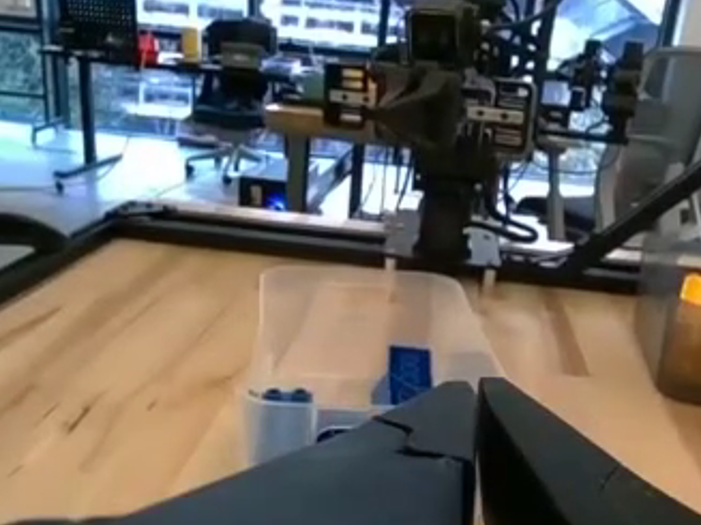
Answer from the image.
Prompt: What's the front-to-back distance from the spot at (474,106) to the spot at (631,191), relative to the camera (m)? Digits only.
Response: 1.70

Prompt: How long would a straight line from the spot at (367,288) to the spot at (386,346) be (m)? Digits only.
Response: 0.12

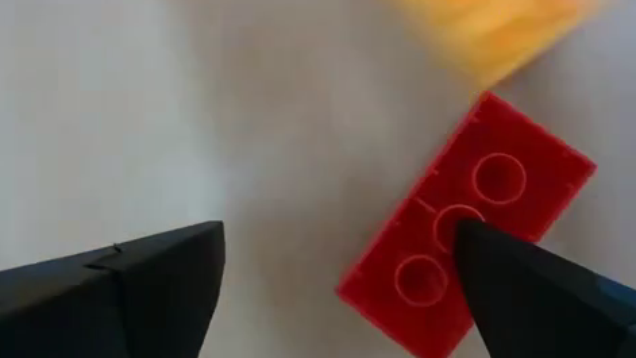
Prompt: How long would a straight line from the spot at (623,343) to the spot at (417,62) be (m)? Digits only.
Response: 0.09

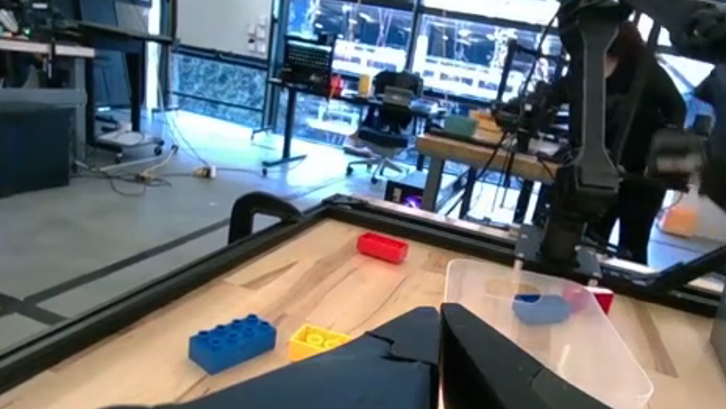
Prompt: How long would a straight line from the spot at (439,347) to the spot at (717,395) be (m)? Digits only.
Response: 0.55

